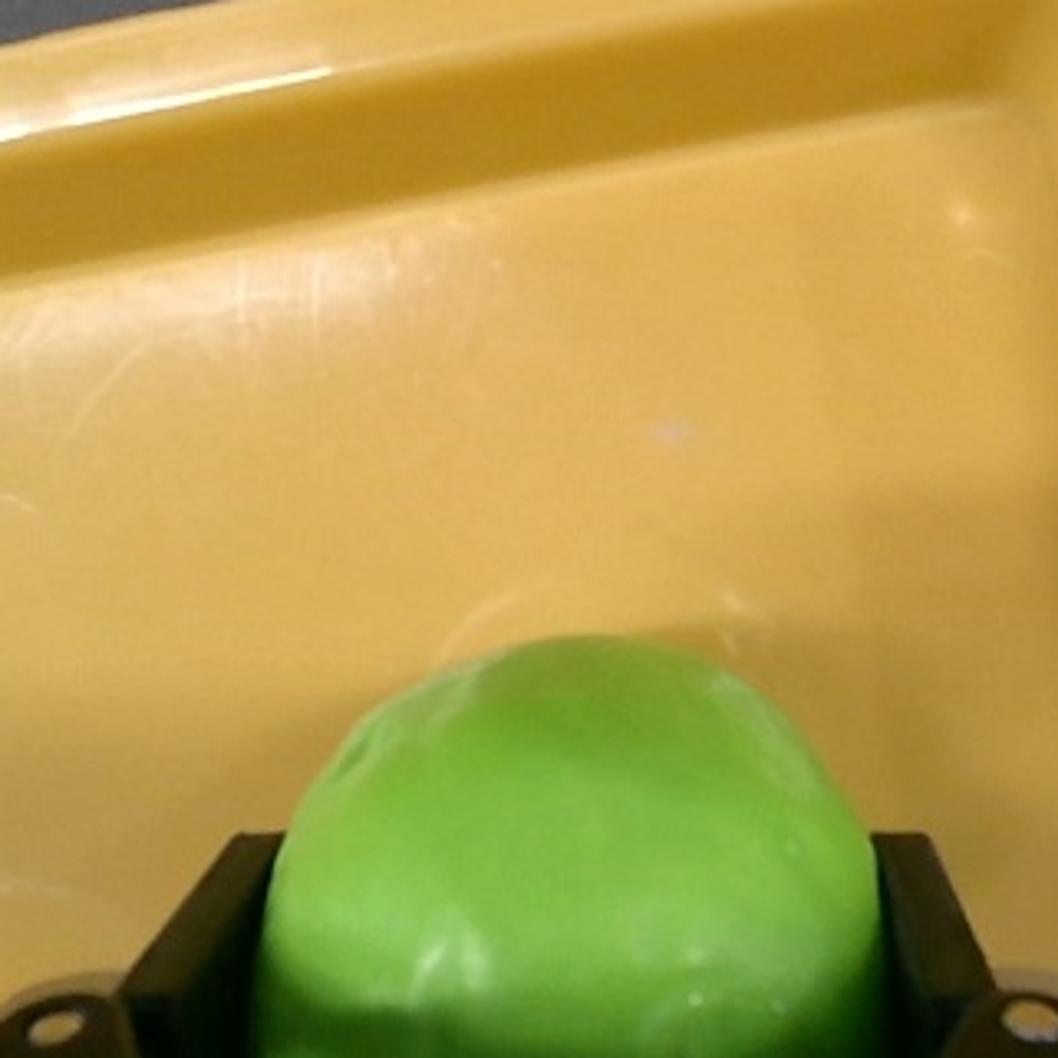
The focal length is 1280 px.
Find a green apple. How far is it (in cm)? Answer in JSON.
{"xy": [565, 927], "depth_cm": 11.8}
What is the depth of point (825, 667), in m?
0.185
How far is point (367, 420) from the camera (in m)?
0.185
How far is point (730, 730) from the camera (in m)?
0.136
